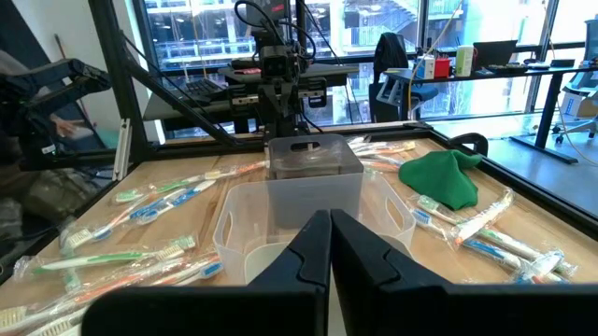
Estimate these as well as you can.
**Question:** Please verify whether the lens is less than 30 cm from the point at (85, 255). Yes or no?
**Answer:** No

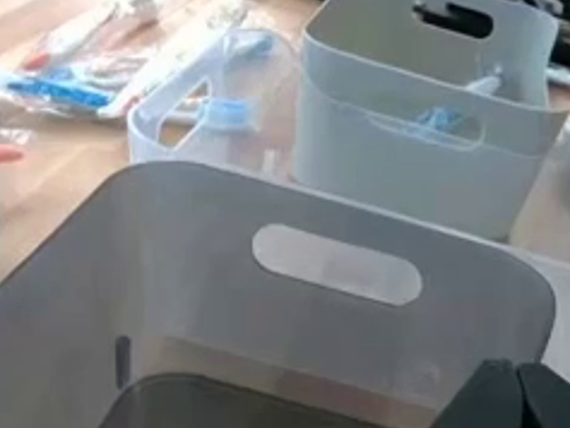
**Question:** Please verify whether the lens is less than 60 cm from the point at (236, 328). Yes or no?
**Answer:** Yes

